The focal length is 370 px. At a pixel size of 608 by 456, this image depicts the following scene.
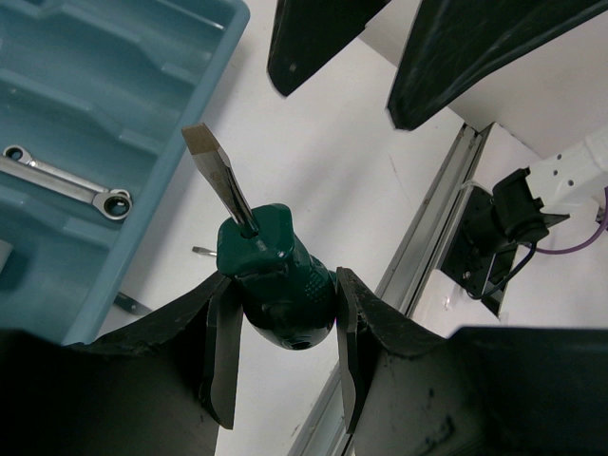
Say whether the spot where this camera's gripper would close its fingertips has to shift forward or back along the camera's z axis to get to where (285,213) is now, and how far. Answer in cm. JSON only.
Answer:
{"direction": "back", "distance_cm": 3.0}

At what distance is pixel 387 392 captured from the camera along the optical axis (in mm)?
54

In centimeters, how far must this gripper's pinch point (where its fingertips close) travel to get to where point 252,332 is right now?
29.7

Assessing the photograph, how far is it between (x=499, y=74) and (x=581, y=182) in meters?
0.374

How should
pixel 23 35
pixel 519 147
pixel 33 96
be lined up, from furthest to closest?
1. pixel 519 147
2. pixel 23 35
3. pixel 33 96

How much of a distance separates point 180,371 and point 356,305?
1.83 inches

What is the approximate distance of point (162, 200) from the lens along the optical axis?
1.484 feet

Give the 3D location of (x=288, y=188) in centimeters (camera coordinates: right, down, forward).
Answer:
(-2.2, -6.0, 52.3)

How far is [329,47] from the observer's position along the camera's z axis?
14.5cm

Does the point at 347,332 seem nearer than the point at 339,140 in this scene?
Yes

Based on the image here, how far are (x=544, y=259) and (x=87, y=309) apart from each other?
68.3 cm

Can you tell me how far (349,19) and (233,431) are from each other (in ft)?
1.245

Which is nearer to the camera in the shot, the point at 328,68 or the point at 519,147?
the point at 328,68

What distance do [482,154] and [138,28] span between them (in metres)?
0.606

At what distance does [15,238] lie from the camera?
362 mm

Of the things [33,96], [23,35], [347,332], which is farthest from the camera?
[23,35]

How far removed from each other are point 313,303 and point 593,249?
789mm

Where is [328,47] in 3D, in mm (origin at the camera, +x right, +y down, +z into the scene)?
(9, -72, 145)

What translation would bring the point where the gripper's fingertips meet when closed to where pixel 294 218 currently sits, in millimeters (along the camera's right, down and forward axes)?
(-6, -35, 358)

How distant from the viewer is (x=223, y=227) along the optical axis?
120 mm

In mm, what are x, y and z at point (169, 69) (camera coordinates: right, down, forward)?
(-172, -206, 473)

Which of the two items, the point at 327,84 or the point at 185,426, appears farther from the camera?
the point at 327,84

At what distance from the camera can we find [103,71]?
471 mm

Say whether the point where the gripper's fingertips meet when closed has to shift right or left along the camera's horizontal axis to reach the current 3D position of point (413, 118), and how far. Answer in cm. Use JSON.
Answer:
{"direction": "right", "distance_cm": 3.5}

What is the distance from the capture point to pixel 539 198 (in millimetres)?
460

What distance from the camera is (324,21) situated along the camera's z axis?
0.453 feet

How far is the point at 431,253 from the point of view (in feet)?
1.859
